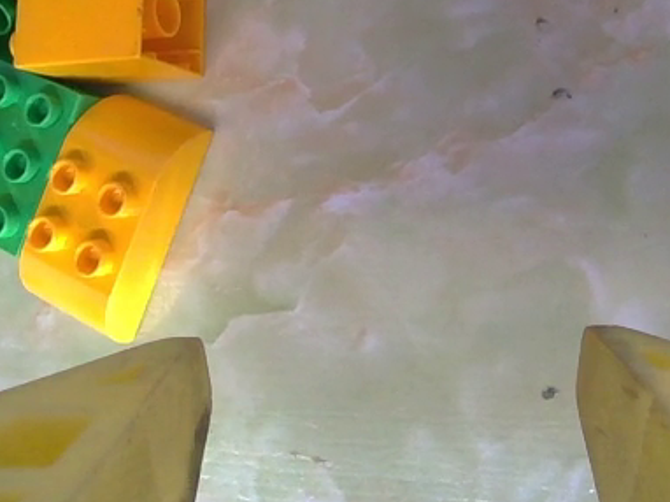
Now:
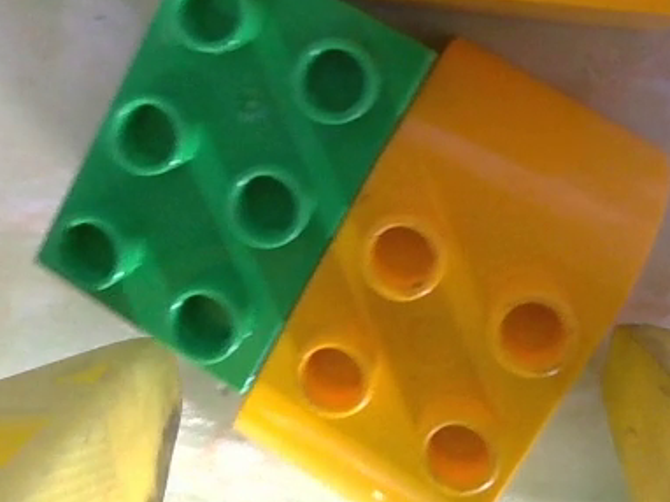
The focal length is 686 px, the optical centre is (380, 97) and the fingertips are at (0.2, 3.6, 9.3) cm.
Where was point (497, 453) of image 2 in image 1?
[110, 256]
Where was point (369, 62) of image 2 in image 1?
[52, 101]
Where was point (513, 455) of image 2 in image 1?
[120, 257]
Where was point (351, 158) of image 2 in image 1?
[51, 143]
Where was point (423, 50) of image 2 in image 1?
[77, 95]
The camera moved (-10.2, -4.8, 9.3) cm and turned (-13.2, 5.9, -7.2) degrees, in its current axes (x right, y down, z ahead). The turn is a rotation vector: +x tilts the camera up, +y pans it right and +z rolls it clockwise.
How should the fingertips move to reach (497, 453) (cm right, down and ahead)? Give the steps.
Same point in image 1: (110, 256)
Lens distortion: small
With the camera's turn undone = (110, 256) rotated by (13.2, -5.9, 7.2) degrees = (23, 59)
Parallax in x = 23 - 497 = -474 px
Pixels from centre = 23 - 380 = -357 px
Depth = (focal length * move right - pixels from centre * move ahead) / parallax = (686 * (-10.2) - (-357) * 9.3) / (-474) = (-6997.2 - (-3320.1)) / (-474) = -3677.1 / (-474) = 7.8 cm
Right of the camera = (x - centre x) * depth / focal length = (497 - 380) * 7.8 / 686 = 1.3 cm
Down from the camera = (y - centre y) * depth / focal length = (453 - 97) * 7.8 / 686 = 4.0 cm
Offset = (right, down, depth) - fingertips = (1.3, 4.0, 7.8) - (0.2, 3.6, 9.3) = (1.1, 0.4, -1.5) cm
Between the fingers? yes
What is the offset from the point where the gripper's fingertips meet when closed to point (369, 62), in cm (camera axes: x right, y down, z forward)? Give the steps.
Same point in image 1: (52, 101)
Lens distortion: small
With the camera's turn undone = (52, 101) rotated by (13.2, -5.9, 7.2) degrees = (-40, -114)
Parallax in x = -40 - 369 = -409 px
Pixels from centre = -40 - 380 = -420 px
Depth = (focal length * move right - pixels from centre * move ahead) / parallax = (686 * (-10.2) - (-420) * 9.3) / (-409) = (-6997.2 - (-3906)) / (-409) = -3091.2 / (-409) = 7.6 cm
Right of the camera = (x - centre x) * depth / focal length = (369 - 380) * 7.6 / 686 = -0.1 cm
Down from the camera = (y - centre y) * depth / focal length = (62 - 97) * 7.6 / 686 = -0.4 cm
Offset = (right, down, depth) - fingertips = (-0.1, -0.4, 7.6) - (0.2, 3.6, 9.3) = (-0.3, -4.0, -1.7) cm
Between the fingers? no
